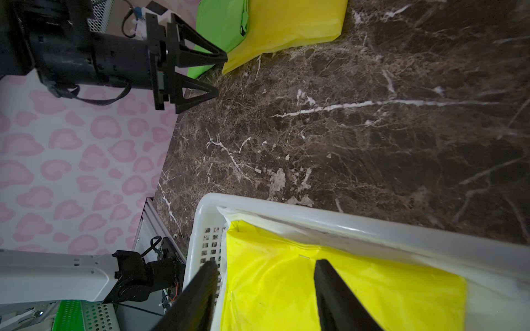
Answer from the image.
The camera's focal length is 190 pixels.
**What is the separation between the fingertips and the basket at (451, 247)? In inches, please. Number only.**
4.3

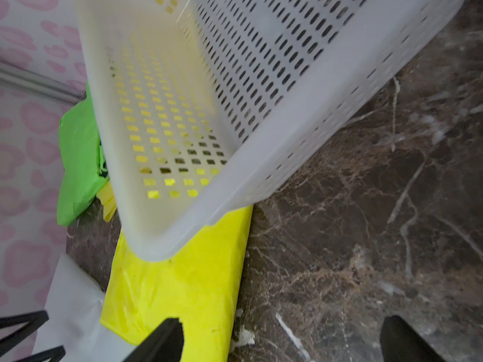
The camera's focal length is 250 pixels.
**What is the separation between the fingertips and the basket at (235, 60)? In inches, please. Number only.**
10.2

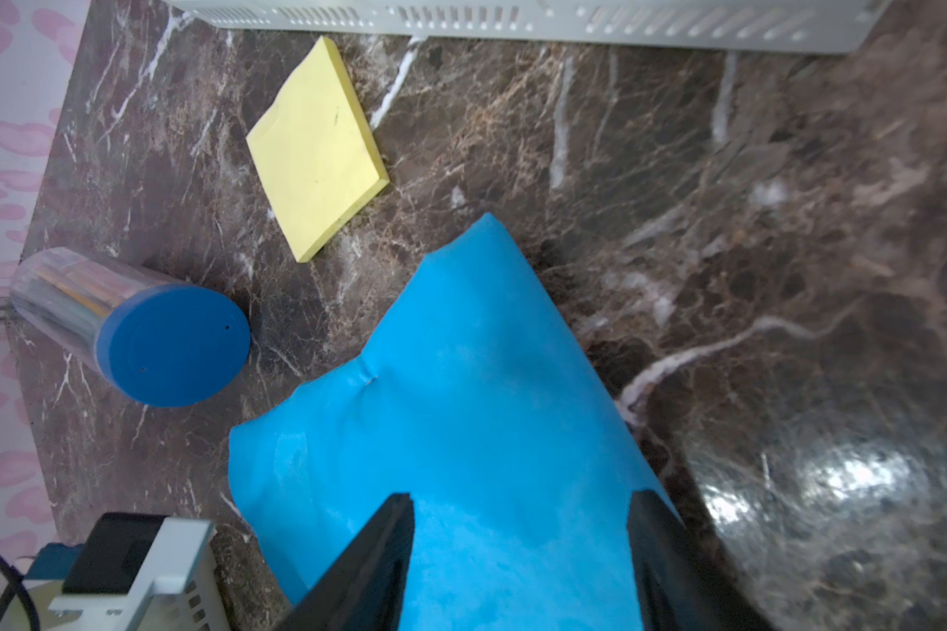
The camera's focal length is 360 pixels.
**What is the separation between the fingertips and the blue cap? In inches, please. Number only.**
9.0

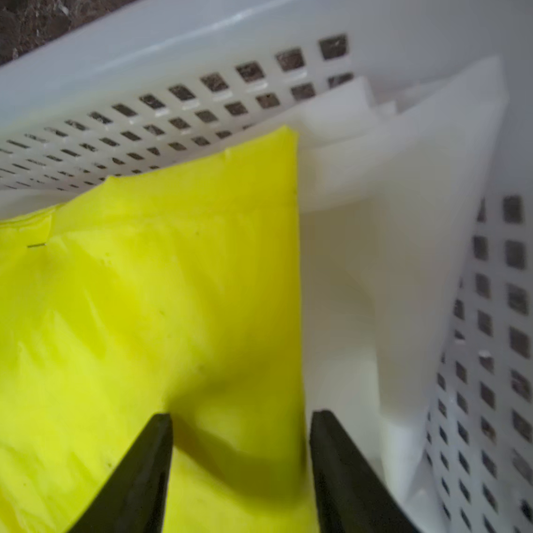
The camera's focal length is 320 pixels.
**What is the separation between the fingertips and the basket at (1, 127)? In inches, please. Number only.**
4.7

